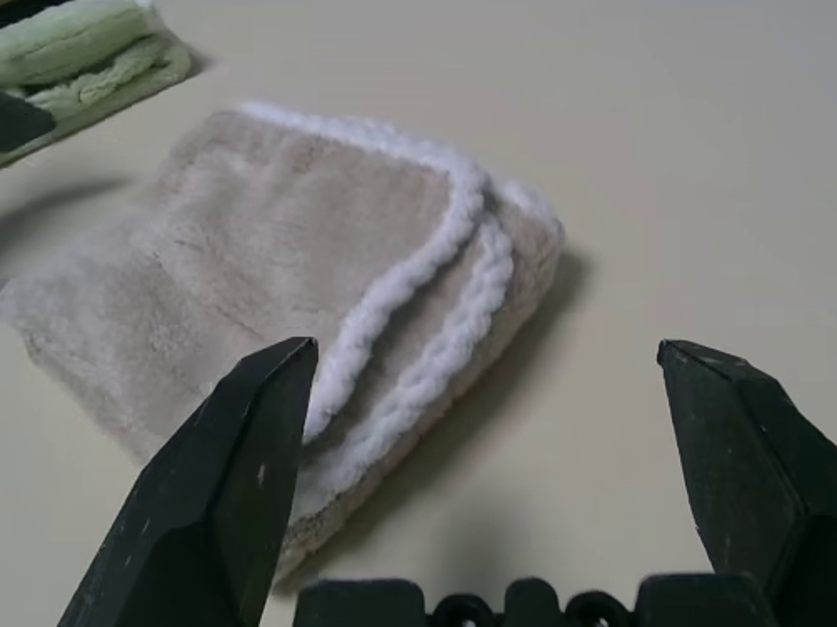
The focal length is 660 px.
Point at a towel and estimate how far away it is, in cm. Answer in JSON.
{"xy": [85, 59], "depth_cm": 41.8}
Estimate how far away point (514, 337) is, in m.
0.18
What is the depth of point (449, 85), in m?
0.32
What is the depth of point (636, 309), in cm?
18.0
